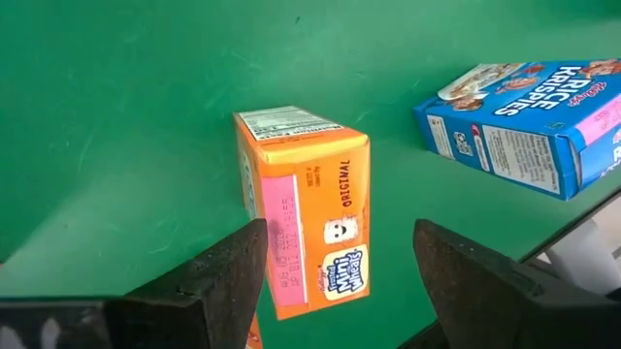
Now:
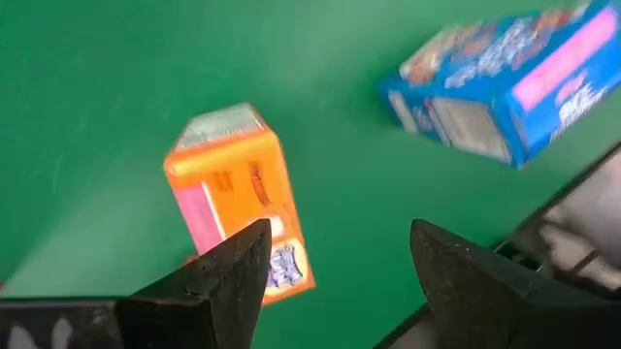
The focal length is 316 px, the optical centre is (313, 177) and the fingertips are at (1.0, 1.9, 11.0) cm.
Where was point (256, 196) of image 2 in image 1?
[340, 196]
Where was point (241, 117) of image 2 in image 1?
[305, 117]
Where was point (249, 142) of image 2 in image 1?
[343, 140]
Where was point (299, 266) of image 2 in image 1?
[362, 273]
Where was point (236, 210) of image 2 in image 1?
[317, 207]
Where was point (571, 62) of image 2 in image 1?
out of view
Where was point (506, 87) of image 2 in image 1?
[570, 122]
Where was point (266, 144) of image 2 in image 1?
[359, 145]
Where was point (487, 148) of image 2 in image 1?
[534, 178]
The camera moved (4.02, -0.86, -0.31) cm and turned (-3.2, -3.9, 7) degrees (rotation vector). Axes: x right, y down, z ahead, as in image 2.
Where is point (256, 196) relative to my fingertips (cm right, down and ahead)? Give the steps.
Match in image 1: (340, 196)
Lens distortion: small
Corrected for the turn = (340, 196) rotated by (3.2, 3.9, -7) degrees = (363, 174)
Shift in x = 363 - 256 = 107 px
Pixels from centre = 363 - 313 = 50 px
Depth = (focal length · move right - pixels from centre · move ahead) / shift = (316 · 4.02 - 50 · (-0.31)) / 107 = (1270.32 - (-15.5)) / 107 = 1285.82 / 107 = 12.0 cm
Right of the camera = (x - centre x) · depth / focal length = (256 - 313) · 12.0 / 316 = -2.2 cm
Down from the camera = (y - centre y) · depth / focal length = (196 - 177) · 12.0 / 316 = 0.7 cm
Offset = (right, down, depth) - fingertips = (-2.2, 0.7, 12.0) - (1.0, 1.9, 11.0) = (-3.2, -1.2, 1.0) cm
Would the fingertips close on that exact spot? maybe
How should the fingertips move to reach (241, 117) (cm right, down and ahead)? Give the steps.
Match in image 1: (305, 117)
Lens distortion: small
Corrected for the turn = (305, 117) rotated by (3.2, 3.9, -7) degrees = (318, 99)
Shift in x = 318 - 241 = 77 px
Pixels from centre = 318 - 313 = 5 px
Depth = (focal length · move right - pixels from centre · move ahead) / shift = (316 · 4.02 - 5 · (-0.31)) / 77 = (1270.32 - (-1.55)) / 77 = 1271.87 / 77 = 16.5 cm
Right of the camera = (x - centre x) · depth / focal length = (241 - 313) · 16.5 / 316 = -3.8 cm
Down from the camera = (y - centre y) · depth / focal length = (117 - 177) · 16.5 / 316 = -3.1 cm
Offset = (right, down, depth) - fingertips = (-3.8, -3.1, 16.5) - (1.0, 1.9, 11.0) = (-4.8, -5.0, 5.5) cm
Would the fingertips close on that exact spot? no
